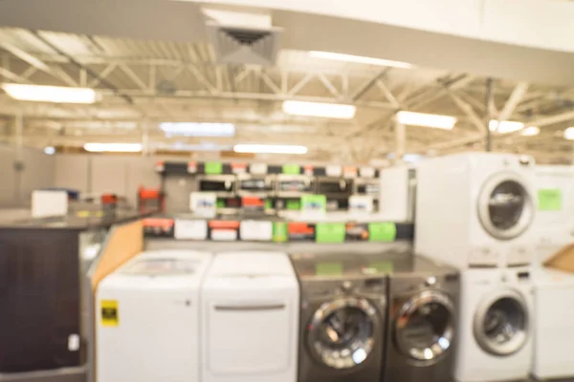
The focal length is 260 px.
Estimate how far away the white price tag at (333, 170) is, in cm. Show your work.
Edge pixels: (325, 170), (342, 170)
Physical size ≈ 21.5 cm
Size in the image = 342 − 325 = 17 px
Distance from the camera = focal length × physical size ÷ size in the image = 260 × 21.5 ÷ 17 = 328.8 cm
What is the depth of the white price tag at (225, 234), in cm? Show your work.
Edge pixels: (210, 234), (237, 234)
Physical size ≈ 24.5 cm
Size in the image = 237 − 210 = 27 px
Distance from the camera = focal length × physical size ÷ size in the image = 260 × 24.5 ÷ 27 = 235.9 cm
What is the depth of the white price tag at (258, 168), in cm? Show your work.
Edge pixels: (249, 168), (267, 168)
Physical size ≈ 23.5 cm
Size in the image = 267 − 249 = 18 px
Distance from the camera = focal length × physical size ÷ size in the image = 260 × 23.5 ÷ 18 = 339.4 cm
